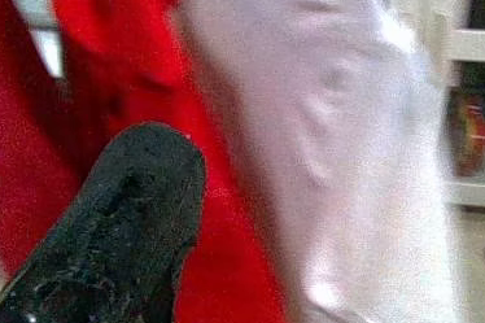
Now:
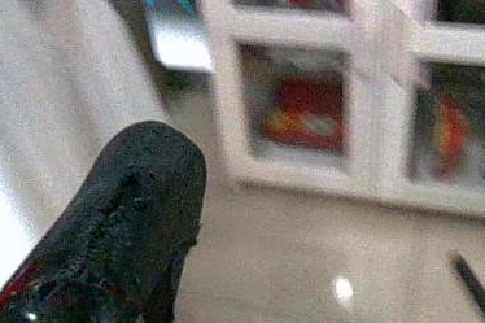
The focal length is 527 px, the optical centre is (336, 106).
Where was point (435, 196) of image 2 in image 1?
[463, 191]
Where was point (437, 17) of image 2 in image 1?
[472, 21]
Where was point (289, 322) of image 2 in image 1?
hidden
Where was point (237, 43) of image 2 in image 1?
hidden
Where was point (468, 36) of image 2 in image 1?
out of view
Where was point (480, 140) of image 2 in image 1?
out of view
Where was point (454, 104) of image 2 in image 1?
[483, 103]
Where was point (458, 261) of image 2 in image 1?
out of view
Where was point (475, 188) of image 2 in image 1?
out of view
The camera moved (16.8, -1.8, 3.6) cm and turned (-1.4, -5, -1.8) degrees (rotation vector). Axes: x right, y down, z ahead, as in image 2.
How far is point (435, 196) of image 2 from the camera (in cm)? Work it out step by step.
Same point in image 1: (463, 191)
Lens distortion: small
With the camera's turn undone = (463, 191) rotated by (1.4, 5, 1.8) degrees = (510, 185)
Disparity in x = 510 - 435 = 75 px
Pixels from centre = 510 - 336 = 174 px
Depth = (focal length * move right - pixels from centre * move ahead) / disparity = (527 * 16.8 - 174 * 3.6) / 75 = (8853.6 - 626.4) / 75 = 8227.2 / 75 = 109.7 cm
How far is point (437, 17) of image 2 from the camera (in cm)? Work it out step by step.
Same point in image 1: (472, 21)
Lens distortion: small
With the camera's turn undone = (472, 21) rotated by (1.4, 5, 1.8) degrees = (526, 10)
Disparity in x = 526 - 437 = 89 px
Pixels from centre = 526 - 336 = 190 px
Depth = (focal length * move right - pixels from centre * move ahead) / disparity = (527 * 16.8 - 190 * 3.6) / 89 = (8853.6 - 684) / 89 = 8169.6 / 89 = 91.8 cm
